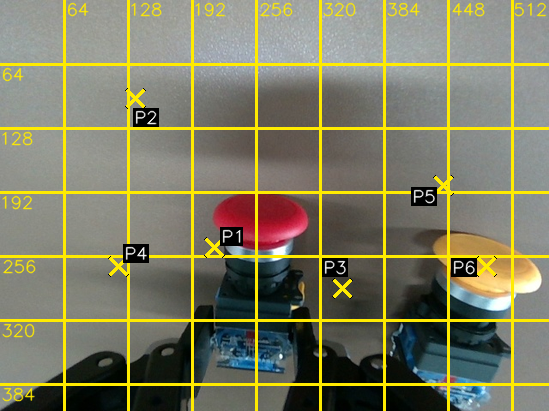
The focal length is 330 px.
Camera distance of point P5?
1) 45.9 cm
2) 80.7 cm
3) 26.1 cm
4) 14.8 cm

4

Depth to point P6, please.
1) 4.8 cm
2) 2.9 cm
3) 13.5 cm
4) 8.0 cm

3

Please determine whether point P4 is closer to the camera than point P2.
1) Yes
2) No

2

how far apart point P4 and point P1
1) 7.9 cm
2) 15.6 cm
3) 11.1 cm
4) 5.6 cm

4

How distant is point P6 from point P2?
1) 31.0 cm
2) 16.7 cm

2

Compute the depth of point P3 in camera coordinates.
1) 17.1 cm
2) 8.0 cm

1

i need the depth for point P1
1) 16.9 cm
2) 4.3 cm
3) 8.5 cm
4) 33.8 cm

1

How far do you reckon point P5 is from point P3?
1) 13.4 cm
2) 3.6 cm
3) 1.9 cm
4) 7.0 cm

4

